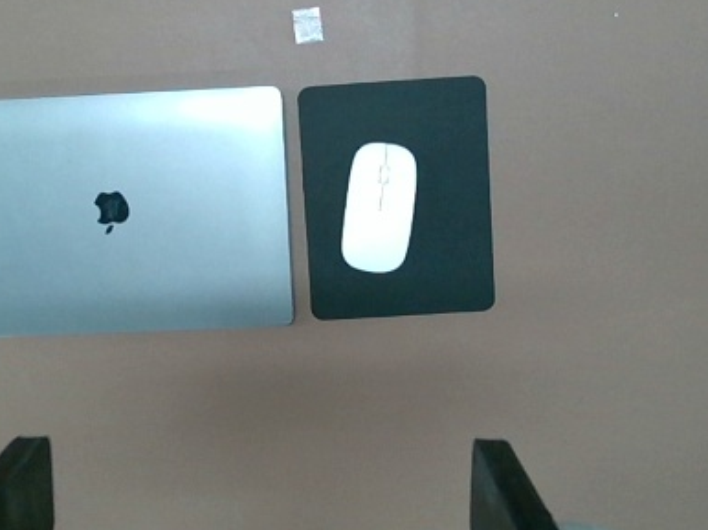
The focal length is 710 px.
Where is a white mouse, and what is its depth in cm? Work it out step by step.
Pixel: (382, 178)
Opposite edges: (371, 272), (387, 143)
Apparent size = √((387 - 371)² + (272 - 143)²) = 130 px
True size ≈ 11.5 cm
Distance = focal length · true size / apparent size = 710 · 11.5 / 130 = 62.8 cm
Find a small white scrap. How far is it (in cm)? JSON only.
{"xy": [309, 24], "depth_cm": 61.5}
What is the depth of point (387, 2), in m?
0.612
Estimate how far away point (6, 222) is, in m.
0.632
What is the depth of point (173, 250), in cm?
62.8
